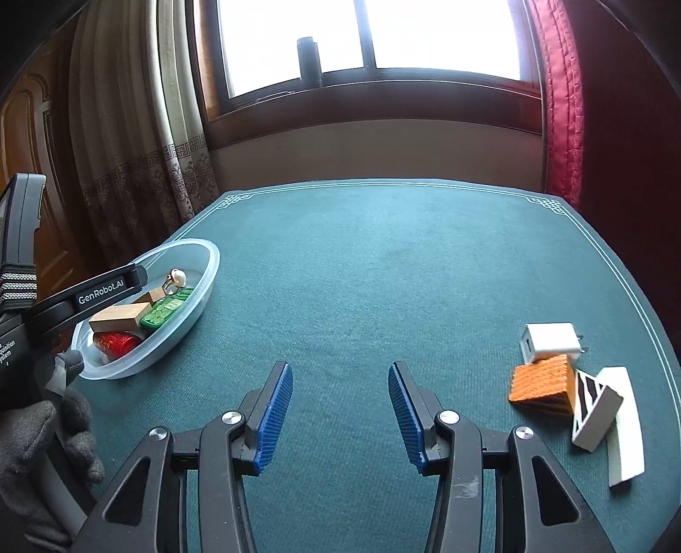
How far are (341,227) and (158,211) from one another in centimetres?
79.9

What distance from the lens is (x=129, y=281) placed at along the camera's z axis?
0.398 feet

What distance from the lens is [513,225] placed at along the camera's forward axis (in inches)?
11.67

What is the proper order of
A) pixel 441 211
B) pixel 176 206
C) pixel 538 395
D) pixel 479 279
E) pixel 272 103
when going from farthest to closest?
pixel 176 206 > pixel 272 103 > pixel 441 211 > pixel 479 279 > pixel 538 395

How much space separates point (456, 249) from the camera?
26.6cm

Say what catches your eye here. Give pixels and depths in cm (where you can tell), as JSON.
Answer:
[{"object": "white charger", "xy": [549, 340], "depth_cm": 13.7}, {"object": "green case", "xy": [164, 312], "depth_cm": 19.4}, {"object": "clear plastic bowl", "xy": [199, 251]}, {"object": "red tube", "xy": [114, 342]}, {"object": "pearl ring", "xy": [176, 279]}, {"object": "white bar", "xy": [623, 425]}]

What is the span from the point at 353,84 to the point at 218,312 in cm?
66.5

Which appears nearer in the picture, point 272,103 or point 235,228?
point 235,228

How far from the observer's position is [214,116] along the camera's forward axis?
662 mm

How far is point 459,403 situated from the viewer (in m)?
0.14

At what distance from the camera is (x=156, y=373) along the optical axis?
18.4cm

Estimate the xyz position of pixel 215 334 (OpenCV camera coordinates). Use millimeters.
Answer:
(-113, 32, 214)

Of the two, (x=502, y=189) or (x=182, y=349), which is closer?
(x=182, y=349)

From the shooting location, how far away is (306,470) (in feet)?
0.41

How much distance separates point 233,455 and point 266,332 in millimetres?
152

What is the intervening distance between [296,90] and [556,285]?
0.82m

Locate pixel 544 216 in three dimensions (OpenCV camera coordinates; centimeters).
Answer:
(32.7, -13.3, 31.3)

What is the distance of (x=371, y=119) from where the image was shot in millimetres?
576
